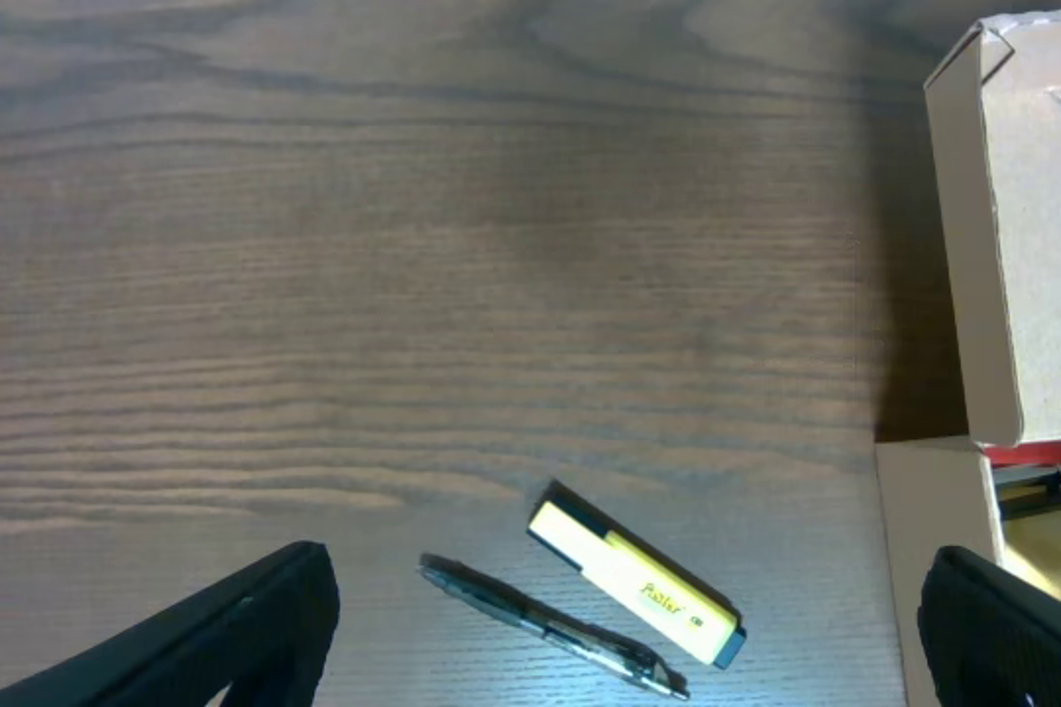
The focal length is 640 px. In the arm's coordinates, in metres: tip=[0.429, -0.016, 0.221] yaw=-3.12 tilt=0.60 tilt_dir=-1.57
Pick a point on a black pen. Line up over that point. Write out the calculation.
Black pen: pixel (612, 651)
Going straight down, the gripper lands at: (612, 486)
Offset right in the image ≈ 0.001 m
Offset up in the image ≈ -0.078 m
Image right, in the arm's axes = (cos(yaw), sin(yaw)) = (cos(-3.12), sin(-3.12)) = (-1.000, -0.022)
Image up, in the arm's axes = (-sin(yaw), cos(yaw)) = (0.022, -1.000)
Move = offset right × image right + offset up × image up = 0.001 × (-1.000, -0.022) + (-0.078) × (0.022, -1.000) = (-0.003, 0.078) m
Target = tip + move = (0.429, -0.016) + (-0.003, 0.078) = (0.426, 0.062) m
Length of the move = √((-0.003)² + 0.078²) = 0.078 m
Lined up before moving (within 0.02 m)? 0.078 ≥ 0.02, so no
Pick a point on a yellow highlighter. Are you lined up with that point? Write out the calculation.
Yellow highlighter: pixel (678, 609)
Going straight down, the gripper lands at: (612, 486)
Offset right in the image ≈ 0.033 m
Offset up in the image ≈ -0.056 m
Image right, in the arm's axes = (cos(yaw), sin(yaw)) = (cos(-3.12), sin(-3.12)) = (-1.000, -0.022)
Image up, in the arm's axes = (-sin(yaw), cos(yaw)) = (0.022, -1.000)
Move = offset right × image right + offset up × image up = 0.033 × (-1.000, -0.022) + (-0.056) × (0.022, -1.000) = (-0.034, 0.055) m
Target = tip + move = (0.429, -0.016) + (-0.034, 0.055) = (0.395, 0.039) m
Length of the move = √((-0.034)² + 0.055²) = 0.065 m
Lined up (within 0.02 m)? 0.065 ≥ 0.02, so no
